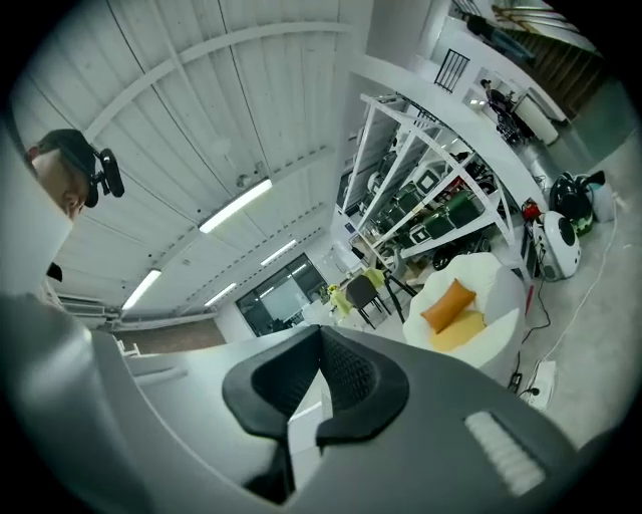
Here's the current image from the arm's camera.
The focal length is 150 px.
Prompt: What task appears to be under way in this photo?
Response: No specific task is clear, but the gripper seems to be holding nothing while a person wearing a headset is close by.

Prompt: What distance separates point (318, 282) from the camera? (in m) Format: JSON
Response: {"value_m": 5.3}

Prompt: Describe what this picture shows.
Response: A tilted fisheye view past a black gripper shows a large white room with a cream armchair holding orange and yellow pillows, loaded shelves, a table with chairs, and a person wearing a headset at the left.

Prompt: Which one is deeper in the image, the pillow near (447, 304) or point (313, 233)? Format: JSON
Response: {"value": "point (313, 233)"}

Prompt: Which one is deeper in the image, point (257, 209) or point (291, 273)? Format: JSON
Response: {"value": "point (291, 273)"}

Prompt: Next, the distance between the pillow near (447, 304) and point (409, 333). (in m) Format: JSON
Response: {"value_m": 0.4}

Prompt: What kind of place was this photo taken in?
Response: It is a large indoor workshop or warehouse-like room with a white ceiling and strip lights.

